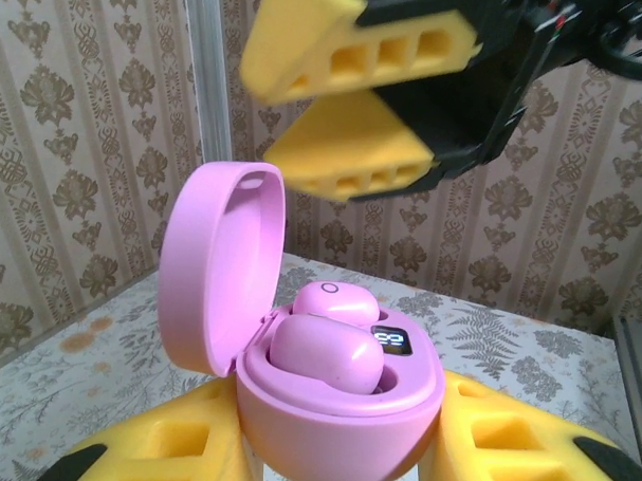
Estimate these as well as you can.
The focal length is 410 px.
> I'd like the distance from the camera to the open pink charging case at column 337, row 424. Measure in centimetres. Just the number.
5.9
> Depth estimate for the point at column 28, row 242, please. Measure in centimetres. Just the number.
55.0
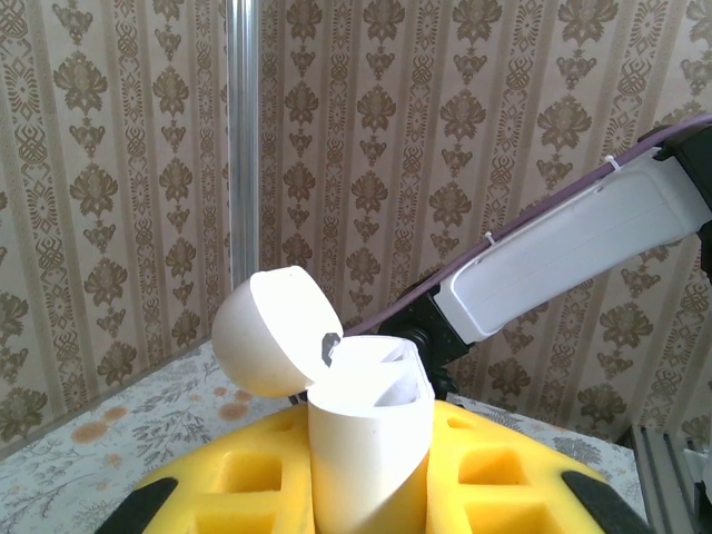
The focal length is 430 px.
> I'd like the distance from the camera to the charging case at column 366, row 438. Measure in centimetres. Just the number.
6.3
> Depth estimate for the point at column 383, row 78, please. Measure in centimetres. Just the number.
68.3
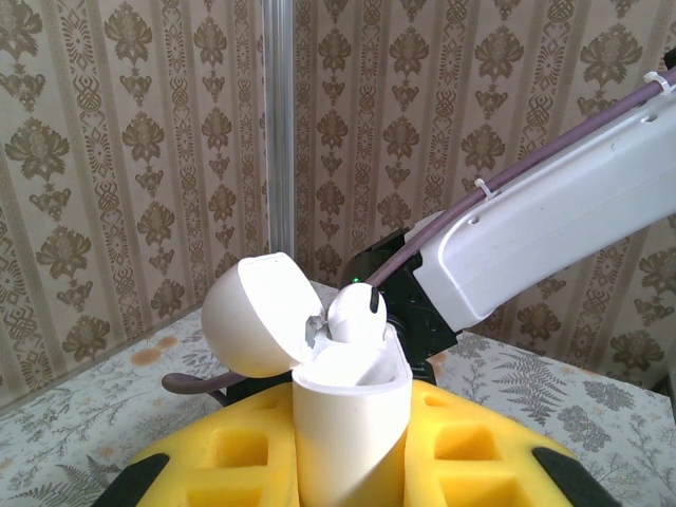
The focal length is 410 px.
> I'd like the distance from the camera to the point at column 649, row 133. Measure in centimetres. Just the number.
19.6
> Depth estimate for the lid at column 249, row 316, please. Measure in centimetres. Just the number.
6.4
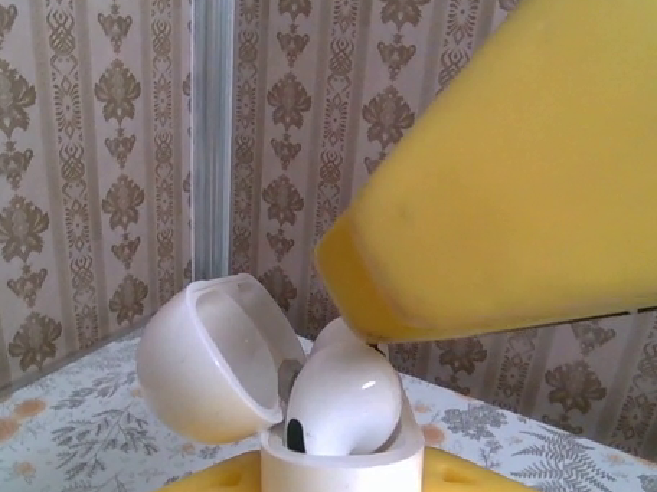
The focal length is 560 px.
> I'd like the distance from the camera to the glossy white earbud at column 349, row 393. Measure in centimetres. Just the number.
7.2
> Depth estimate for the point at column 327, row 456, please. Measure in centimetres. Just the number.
6.6
